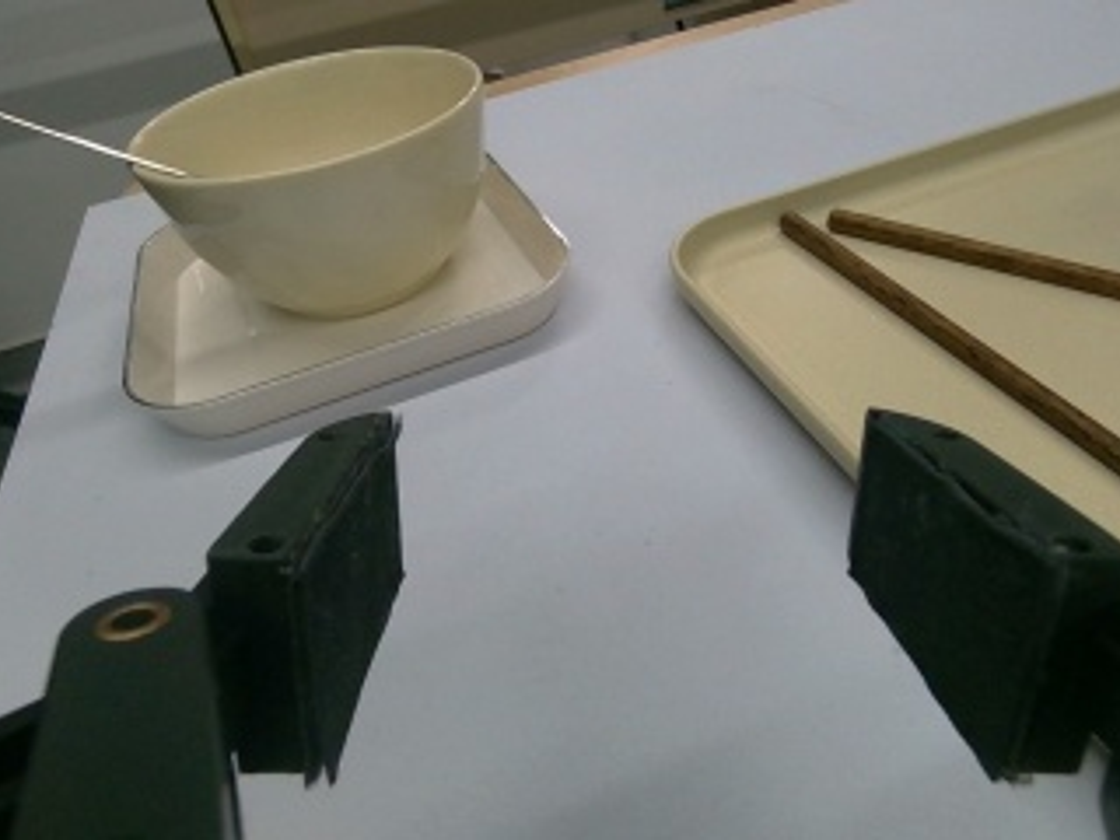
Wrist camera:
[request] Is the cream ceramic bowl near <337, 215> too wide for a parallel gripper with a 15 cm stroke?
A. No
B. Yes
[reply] A
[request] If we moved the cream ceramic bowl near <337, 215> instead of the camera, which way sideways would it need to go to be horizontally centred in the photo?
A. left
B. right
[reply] B
